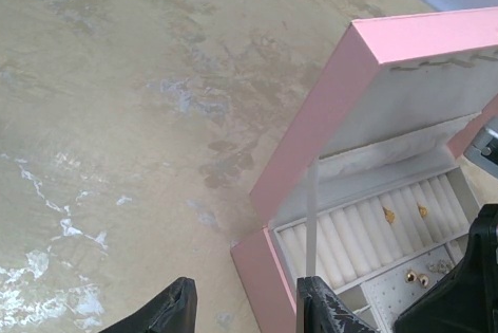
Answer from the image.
**What's the approach-axis offset to the pink box at pixel (x=382, y=136) from the fingertips (inches)? Roughly is fine. Write numbers in words.**
eight inches

**What's the approach-axis offset to the lid at pixel (x=422, y=50) from the fingertips (inches)? Roughly is fine. Write numbers in words.**
five inches

**Give the lateral move that would center the gripper on the pink box at pixel (x=382, y=136). (in inches) Roughly is fine. Write numbers in words.**
right by four inches

